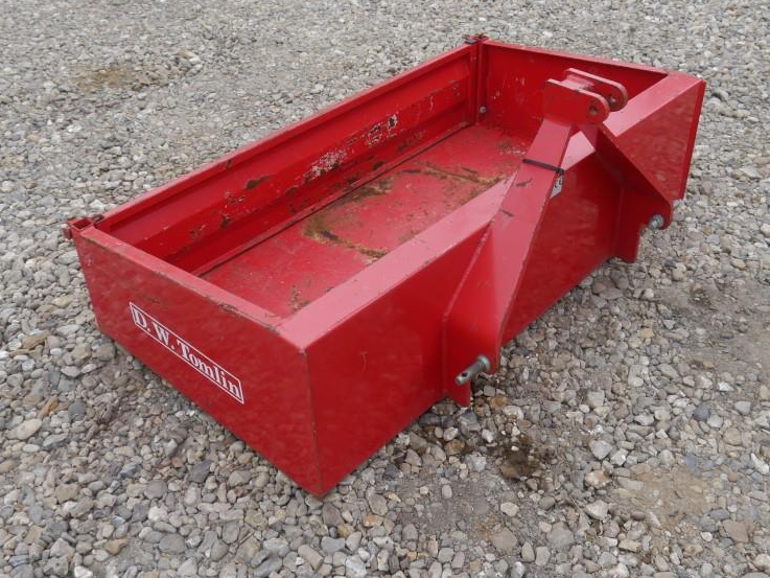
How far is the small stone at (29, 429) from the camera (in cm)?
187.6
